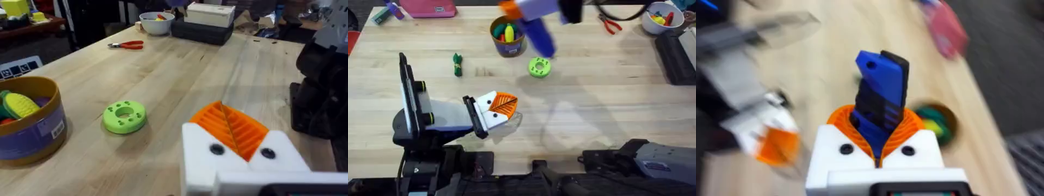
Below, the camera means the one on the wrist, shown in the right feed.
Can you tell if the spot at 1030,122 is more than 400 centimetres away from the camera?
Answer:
No.
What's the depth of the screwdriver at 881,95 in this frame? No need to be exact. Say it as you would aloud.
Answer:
Sixteen centimetres.
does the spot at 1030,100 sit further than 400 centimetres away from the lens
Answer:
No.
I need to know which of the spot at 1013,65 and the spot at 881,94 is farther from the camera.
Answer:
The spot at 1013,65.
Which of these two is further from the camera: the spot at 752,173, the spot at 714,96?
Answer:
The spot at 752,173.
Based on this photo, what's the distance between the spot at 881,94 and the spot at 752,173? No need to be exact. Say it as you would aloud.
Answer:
Forty-four centimetres.
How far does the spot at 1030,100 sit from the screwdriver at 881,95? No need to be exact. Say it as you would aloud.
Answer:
Two hundred five centimetres.
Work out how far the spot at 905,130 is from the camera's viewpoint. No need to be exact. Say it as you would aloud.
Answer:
Fourteen centimetres.
